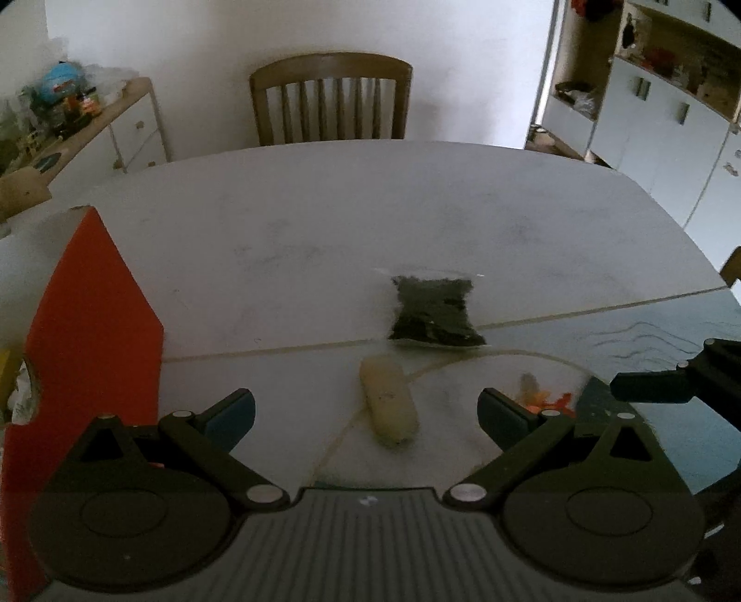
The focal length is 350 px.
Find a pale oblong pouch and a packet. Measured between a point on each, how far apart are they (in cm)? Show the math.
Pale oblong pouch: at (390, 402), depth ≈ 17.3 cm
Packet: at (433, 312), depth ≈ 21.0 cm
Difference in the image plane ≈ 5.4 cm
Depth difference = 21.0 - 17.3 = 3.7 cm
Straight-line distance = √(difference in the image plane² + depth difference²) = √(5.4² + 3.7²) = 6.5 cm
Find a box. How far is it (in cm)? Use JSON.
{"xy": [92, 324], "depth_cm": 12.4}
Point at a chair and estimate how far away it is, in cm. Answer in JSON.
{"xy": [332, 67], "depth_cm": 77.0}
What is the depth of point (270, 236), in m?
0.28
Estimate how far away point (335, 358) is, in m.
0.21
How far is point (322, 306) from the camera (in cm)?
23.2
